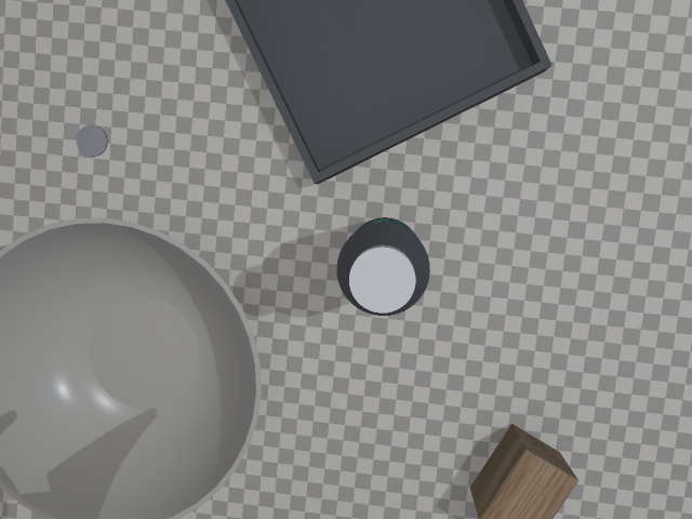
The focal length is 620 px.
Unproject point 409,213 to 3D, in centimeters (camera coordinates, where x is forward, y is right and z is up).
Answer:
(40.3, 4.1, 3.0)

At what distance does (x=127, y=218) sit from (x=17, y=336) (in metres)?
0.103

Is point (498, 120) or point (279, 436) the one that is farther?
point (279, 436)

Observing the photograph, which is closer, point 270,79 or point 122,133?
point 270,79

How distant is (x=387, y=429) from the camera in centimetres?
41.9

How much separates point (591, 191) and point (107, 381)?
34.8 centimetres

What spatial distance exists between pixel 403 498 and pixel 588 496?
4.88 inches

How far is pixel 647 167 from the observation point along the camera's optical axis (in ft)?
1.279

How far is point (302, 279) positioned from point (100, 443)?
6.93 inches

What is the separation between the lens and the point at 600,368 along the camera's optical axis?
1.327 feet

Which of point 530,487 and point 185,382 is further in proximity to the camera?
point 185,382

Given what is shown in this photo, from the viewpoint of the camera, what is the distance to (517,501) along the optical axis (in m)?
0.372

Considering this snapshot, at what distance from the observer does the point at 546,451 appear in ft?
1.288

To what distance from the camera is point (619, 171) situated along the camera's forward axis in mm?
391

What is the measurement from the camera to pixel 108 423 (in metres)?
0.423

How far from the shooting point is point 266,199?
16.09 inches

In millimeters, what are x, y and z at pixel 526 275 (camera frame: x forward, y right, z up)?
(402, 118, -10)
